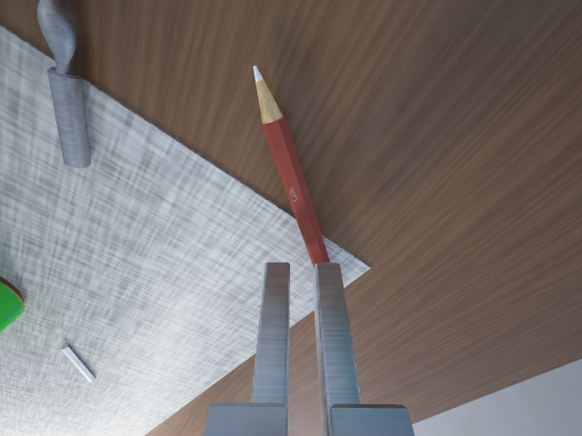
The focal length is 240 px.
- the pencil at pixel (290, 171) camera distance: 95 mm.
- Euclidean distance the pencil at pixel (290, 171) to the spot at (265, 113): 23 mm.
- est. distance the spot at (396, 120) to the spot at (495, 252): 94 mm.
- camera-to-spot at (495, 252) distance: 125 mm.
- the spot at (336, 137) depth from viewpoint: 96 mm.
- distance camera to the spot at (265, 113): 84 mm.
